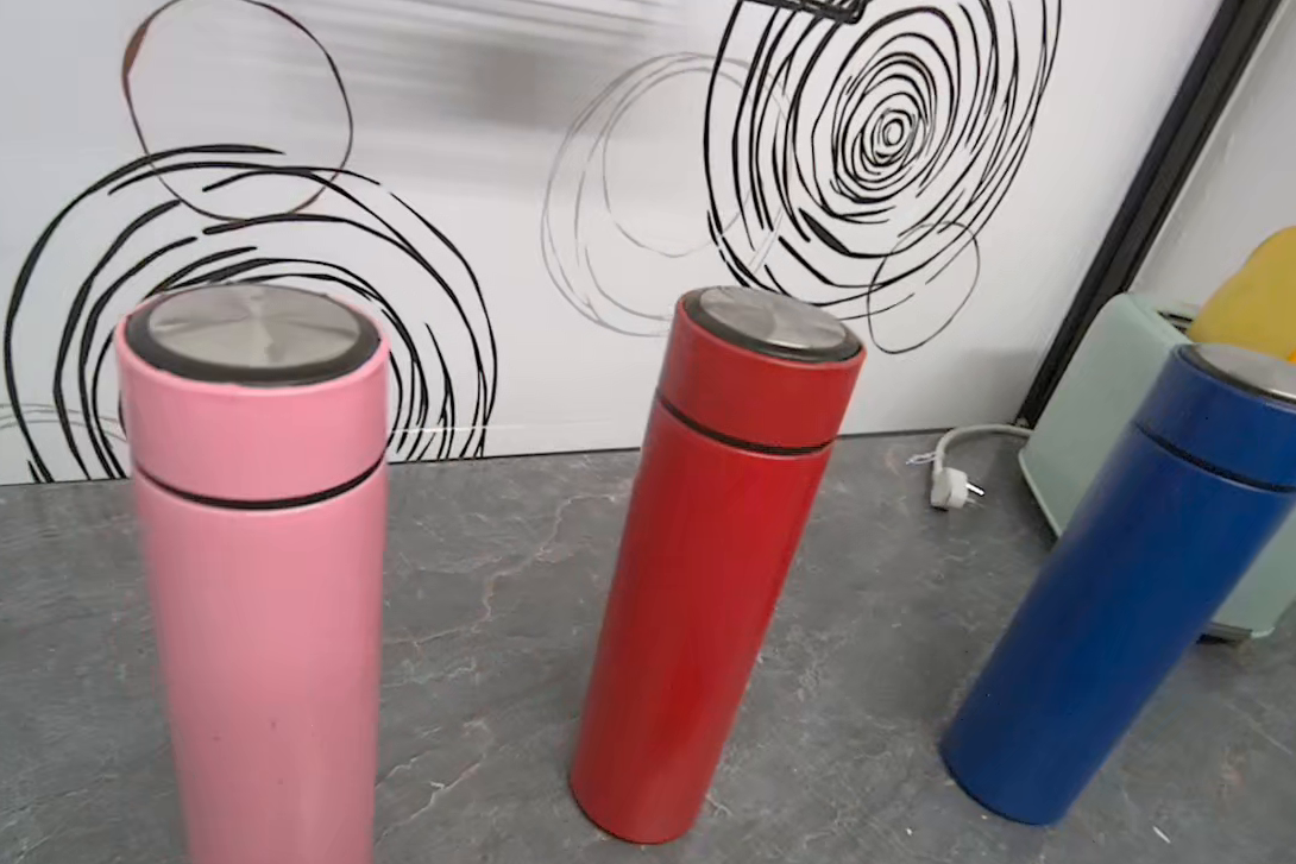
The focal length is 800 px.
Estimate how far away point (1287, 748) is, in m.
0.487
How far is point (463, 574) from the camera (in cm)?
49.0
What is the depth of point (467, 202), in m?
0.538
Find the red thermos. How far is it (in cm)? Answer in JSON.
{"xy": [705, 582], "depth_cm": 28.3}
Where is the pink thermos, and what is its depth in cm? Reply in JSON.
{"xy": [271, 656], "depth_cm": 21.4}
